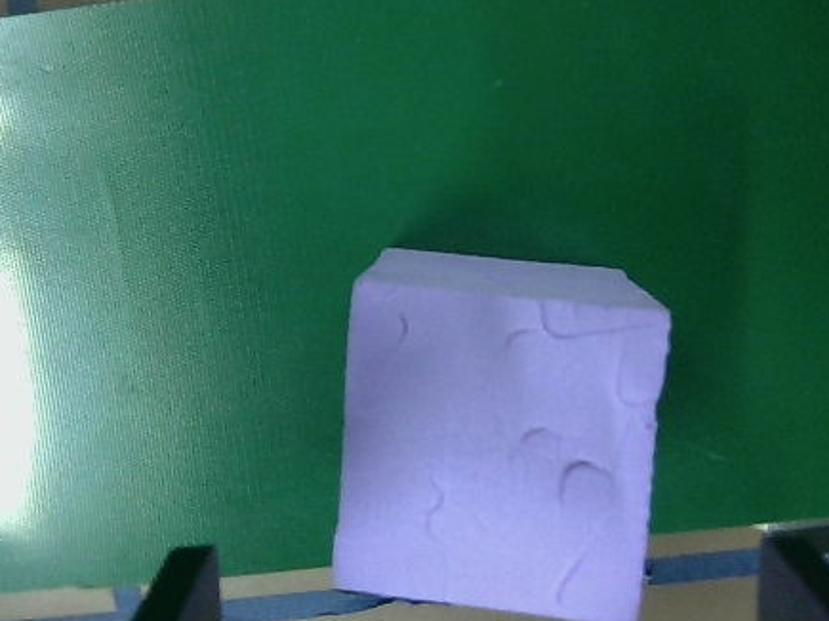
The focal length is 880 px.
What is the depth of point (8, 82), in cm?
21.4
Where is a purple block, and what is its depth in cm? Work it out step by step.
Location: (504, 380)
Edges: (479, 606), (517, 262)
Size in the image = √((517 − 479)² + (606 − 262)²) = 346 px
Physical size ≈ 7.4 cm
Distance = focal length × physical size / size in the image = 880 × 7.4 / 346 = 18.8 cm
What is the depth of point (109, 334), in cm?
22.1
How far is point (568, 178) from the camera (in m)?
0.214
